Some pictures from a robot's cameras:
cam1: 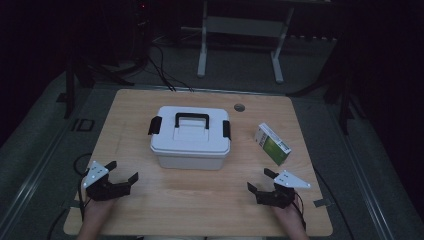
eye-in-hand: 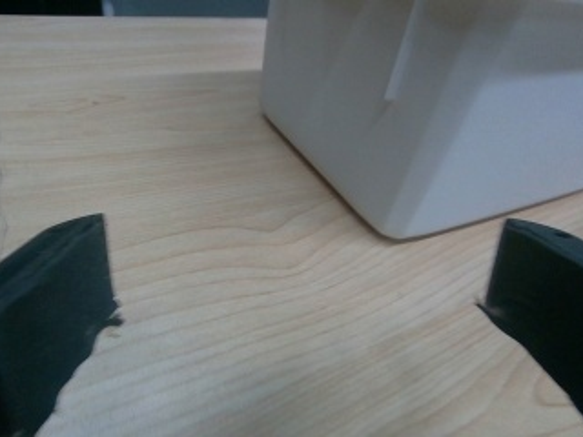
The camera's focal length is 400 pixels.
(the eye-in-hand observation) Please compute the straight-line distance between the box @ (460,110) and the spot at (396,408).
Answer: 0.113 m
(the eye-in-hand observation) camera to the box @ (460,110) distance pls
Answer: 0.157 m
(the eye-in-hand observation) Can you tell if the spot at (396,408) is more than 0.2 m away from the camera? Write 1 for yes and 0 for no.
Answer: 0
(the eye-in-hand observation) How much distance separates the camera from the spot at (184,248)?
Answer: 0.177 m
